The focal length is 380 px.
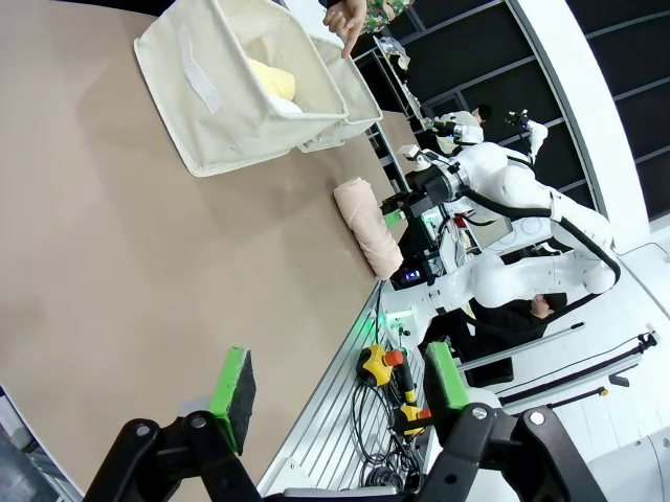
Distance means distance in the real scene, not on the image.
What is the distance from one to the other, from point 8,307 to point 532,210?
0.794 metres

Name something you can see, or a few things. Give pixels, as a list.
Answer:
- pale yellow towel [273, 85]

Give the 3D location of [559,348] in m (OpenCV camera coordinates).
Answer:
(2.272, 0.927, 3.286)

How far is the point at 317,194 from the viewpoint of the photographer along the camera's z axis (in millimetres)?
712

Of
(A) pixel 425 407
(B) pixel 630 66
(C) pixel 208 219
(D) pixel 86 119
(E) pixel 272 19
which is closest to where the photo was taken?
(D) pixel 86 119

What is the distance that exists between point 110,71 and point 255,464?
0.465 metres

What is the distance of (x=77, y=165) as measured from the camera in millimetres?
287

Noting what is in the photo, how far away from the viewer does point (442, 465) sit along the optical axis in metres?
0.079

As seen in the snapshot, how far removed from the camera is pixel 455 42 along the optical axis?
404.7 cm

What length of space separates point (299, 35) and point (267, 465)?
64.9 centimetres

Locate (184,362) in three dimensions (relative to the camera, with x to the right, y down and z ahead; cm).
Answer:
(-13.9, 9.8, 32.6)

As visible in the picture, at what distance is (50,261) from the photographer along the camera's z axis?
24.0 cm

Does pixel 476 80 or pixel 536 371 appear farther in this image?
pixel 476 80

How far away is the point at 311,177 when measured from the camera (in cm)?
71.4

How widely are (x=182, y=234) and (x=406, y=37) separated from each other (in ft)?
15.989

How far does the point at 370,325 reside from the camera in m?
1.038

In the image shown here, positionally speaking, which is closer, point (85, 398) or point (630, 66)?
point (85, 398)

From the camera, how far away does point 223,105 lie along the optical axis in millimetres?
381
